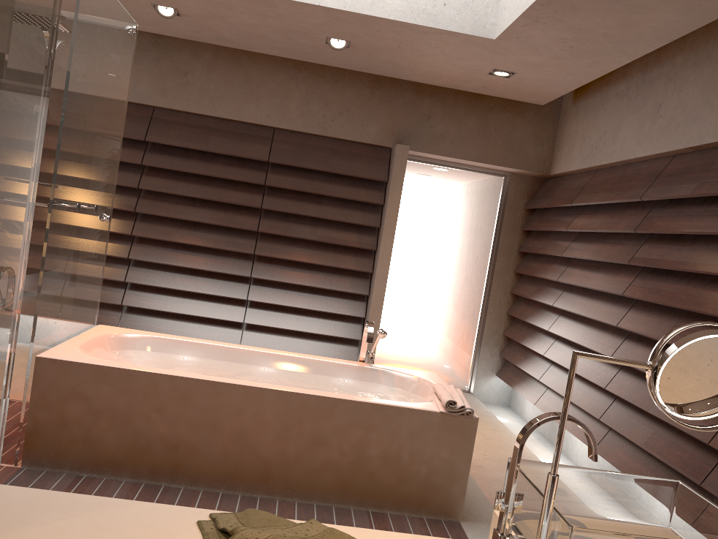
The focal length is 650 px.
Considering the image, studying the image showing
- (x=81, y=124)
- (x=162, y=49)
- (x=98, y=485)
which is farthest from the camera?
(x=162, y=49)

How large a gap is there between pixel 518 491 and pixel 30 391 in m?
2.33

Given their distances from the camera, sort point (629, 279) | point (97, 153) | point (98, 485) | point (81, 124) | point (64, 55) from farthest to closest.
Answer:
1. point (629, 279)
2. point (64, 55)
3. point (97, 153)
4. point (81, 124)
5. point (98, 485)

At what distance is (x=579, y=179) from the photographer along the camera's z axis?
4995 mm

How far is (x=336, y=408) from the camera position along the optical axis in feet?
9.66

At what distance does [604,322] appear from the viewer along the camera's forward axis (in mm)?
4016

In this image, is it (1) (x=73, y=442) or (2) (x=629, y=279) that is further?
(2) (x=629, y=279)

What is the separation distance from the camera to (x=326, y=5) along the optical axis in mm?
3708

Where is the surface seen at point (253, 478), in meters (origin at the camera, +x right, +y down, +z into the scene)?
(-0.48, 0.95, 2.93)

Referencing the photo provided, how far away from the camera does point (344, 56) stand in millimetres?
4701

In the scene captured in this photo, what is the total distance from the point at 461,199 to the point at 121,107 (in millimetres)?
3126

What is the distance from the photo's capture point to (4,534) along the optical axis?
1167mm

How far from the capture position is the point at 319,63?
5.27 m

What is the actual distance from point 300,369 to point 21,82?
107 inches

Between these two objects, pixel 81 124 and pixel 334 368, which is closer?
pixel 81 124

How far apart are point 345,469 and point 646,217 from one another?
89.7 inches

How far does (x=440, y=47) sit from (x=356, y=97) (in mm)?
1313

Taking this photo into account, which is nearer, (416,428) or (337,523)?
(337,523)

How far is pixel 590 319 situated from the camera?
14.4 ft

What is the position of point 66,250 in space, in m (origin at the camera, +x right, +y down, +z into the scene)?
(-1.37, -0.09, 3.02)

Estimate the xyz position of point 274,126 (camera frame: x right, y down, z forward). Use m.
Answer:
(-0.69, -1.16, 5.27)

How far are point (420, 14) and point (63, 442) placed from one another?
2.93 m

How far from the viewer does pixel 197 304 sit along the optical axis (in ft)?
17.3
